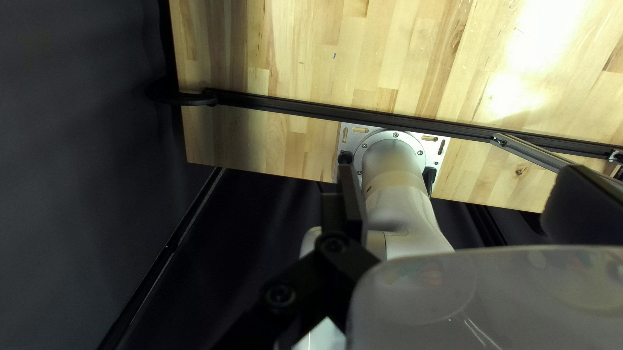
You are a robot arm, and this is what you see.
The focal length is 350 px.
### Compare the surface at <452, 25> with the surface at <471, 301>: which one is closer to the camera?
the surface at <471, 301>

### What's the z-distance of the surface at <171, 49> from the camera?
~57.8 cm

### Estimate, in the real 3D scene, the distance from the surface at <200, 176> to the surface at <74, 300>.
~42.7 cm

